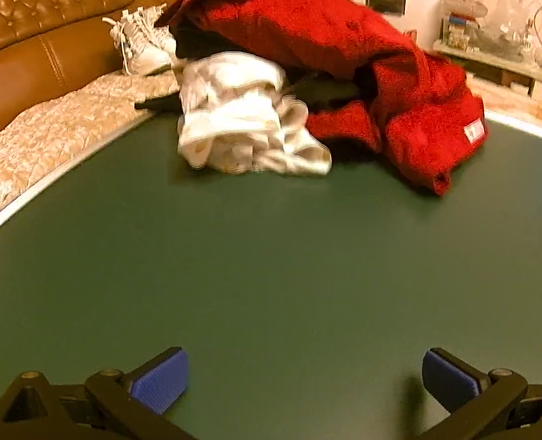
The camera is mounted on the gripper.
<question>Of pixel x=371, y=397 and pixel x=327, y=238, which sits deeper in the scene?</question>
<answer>pixel x=327, y=238</answer>
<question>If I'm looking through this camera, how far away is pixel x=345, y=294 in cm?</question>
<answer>20.0</answer>
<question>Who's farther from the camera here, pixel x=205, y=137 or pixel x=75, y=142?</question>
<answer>pixel x=75, y=142</answer>
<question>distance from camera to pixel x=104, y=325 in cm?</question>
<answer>18.7</answer>
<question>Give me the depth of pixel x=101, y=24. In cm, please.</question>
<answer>112.9</answer>
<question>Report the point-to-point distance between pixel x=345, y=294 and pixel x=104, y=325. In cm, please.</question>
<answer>13.9</answer>
